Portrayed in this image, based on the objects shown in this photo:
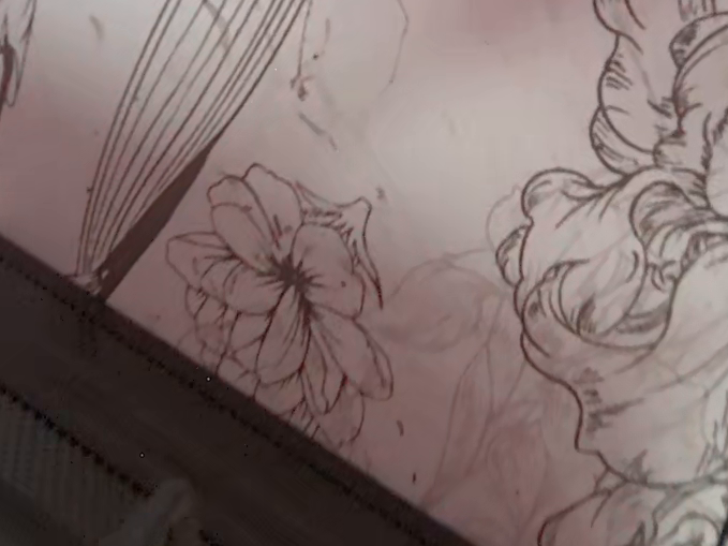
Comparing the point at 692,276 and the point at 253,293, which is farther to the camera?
the point at 253,293

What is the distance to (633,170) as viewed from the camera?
0.14m

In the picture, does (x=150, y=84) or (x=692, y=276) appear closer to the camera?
(x=692, y=276)

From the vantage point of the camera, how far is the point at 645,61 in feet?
0.45

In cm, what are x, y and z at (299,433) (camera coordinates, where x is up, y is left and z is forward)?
(-3.2, 1.3, 18.3)

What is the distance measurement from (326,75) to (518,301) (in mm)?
65

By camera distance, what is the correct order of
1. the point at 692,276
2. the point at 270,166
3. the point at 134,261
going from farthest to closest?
the point at 134,261, the point at 270,166, the point at 692,276

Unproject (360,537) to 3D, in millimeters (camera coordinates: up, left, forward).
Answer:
(-48, -1, 161)

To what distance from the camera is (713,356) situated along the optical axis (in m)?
0.14

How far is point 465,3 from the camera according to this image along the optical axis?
5.85 inches

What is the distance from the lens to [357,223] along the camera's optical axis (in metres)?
0.17

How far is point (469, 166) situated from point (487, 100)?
0.046ft

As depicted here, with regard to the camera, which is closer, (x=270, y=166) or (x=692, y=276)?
(x=692, y=276)

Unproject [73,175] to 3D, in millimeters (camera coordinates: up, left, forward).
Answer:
(26, 74, 199)

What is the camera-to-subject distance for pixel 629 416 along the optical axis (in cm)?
15.1

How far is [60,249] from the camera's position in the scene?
0.670ft

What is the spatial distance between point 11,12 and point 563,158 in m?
0.15

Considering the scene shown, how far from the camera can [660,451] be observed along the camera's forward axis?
14.9 cm

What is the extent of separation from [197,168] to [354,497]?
0.08 metres

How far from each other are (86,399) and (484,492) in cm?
8.5

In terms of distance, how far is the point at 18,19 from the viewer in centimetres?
19.9

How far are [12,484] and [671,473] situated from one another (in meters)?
0.12

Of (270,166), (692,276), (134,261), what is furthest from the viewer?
(134,261)
